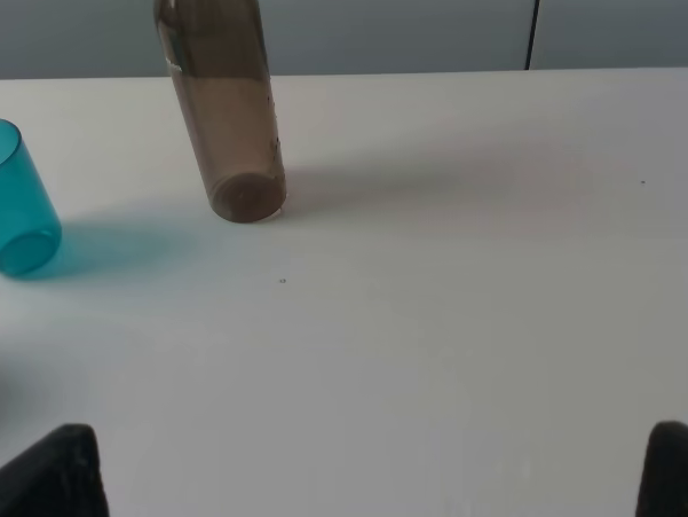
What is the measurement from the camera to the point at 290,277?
0.462 m

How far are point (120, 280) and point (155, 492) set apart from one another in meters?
0.161

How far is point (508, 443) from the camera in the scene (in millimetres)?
373

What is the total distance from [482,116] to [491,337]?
9.53 inches

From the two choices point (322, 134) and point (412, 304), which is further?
point (322, 134)

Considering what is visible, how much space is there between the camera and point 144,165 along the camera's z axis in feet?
1.819

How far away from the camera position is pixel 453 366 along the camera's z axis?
0.408 m

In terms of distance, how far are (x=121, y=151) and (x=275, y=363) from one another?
260 millimetres

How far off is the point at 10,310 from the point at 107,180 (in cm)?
13.7

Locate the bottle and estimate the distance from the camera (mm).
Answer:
(221, 104), 426 mm

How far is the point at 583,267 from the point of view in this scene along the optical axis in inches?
18.39

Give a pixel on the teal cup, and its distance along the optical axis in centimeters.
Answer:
[13, 196], 43.2 centimeters

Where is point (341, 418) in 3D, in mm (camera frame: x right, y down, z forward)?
(-1, 90, 385)

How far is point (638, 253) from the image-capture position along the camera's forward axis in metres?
0.476

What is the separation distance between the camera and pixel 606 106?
593mm

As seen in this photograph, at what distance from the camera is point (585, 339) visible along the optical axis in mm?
423

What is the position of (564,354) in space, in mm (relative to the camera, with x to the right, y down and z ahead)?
(133, 58, 415)

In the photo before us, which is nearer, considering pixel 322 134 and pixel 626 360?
pixel 626 360
